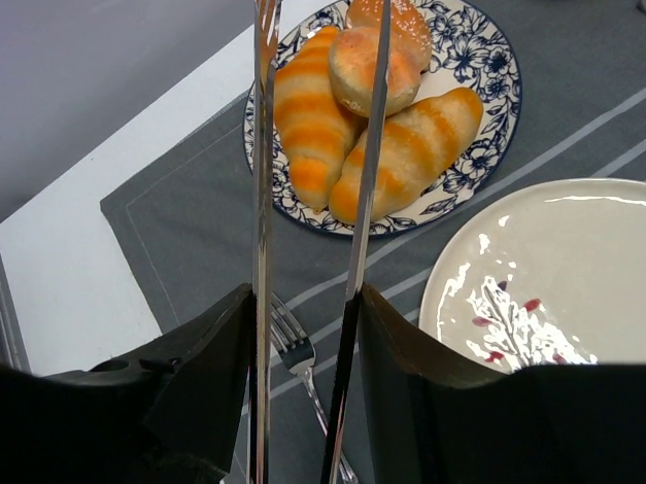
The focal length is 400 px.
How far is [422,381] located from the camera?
0.198 feet

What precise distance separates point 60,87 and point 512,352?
18.05 inches

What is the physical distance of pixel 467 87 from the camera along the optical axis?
30.6cm

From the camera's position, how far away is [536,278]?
25.9 cm

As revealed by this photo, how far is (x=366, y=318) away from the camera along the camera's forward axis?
0.119m

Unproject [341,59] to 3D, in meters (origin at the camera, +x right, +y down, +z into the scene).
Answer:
(0.012, -0.115, 0.255)

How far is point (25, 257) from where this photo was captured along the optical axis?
412 mm

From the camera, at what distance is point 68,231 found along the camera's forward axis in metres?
0.403

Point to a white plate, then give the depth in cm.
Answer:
(540, 273), 25.9 cm

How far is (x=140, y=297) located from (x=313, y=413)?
18.6 centimetres

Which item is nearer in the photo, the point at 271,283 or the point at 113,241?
the point at 271,283

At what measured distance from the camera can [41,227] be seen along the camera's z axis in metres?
0.416

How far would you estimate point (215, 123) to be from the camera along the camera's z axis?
374 mm

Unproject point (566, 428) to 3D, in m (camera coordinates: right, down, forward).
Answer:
(0.019, 0.014, 0.030)

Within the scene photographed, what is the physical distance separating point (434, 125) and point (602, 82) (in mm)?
126

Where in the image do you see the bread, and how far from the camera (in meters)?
[353, 67], 0.251 meters

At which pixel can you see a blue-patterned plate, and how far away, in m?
(499,67), 0.293 m

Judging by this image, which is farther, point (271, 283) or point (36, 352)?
point (36, 352)

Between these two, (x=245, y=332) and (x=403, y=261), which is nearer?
(x=245, y=332)

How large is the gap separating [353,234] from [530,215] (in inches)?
4.69
